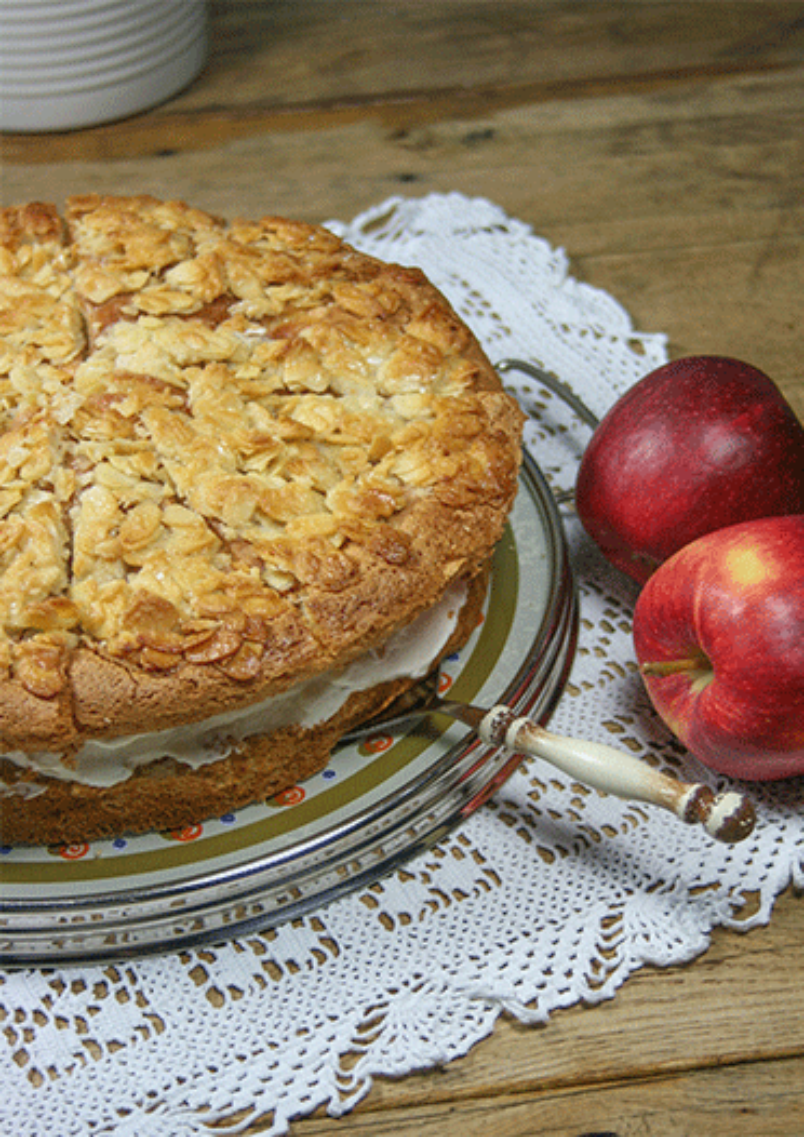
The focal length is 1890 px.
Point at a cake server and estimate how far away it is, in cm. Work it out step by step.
Pixel: (575, 761)
Edge pixels: (398, 701), (753, 822)
Size in pixels = √((753 - 398)² + (822 - 701)²) = 375 px
True size ≈ 14.5 cm
Depth = focal length × true size / size in pixels = 1890 × 14.5 / 375 = 73.1 cm
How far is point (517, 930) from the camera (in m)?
0.760
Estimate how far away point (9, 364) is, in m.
0.850
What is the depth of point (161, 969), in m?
0.750
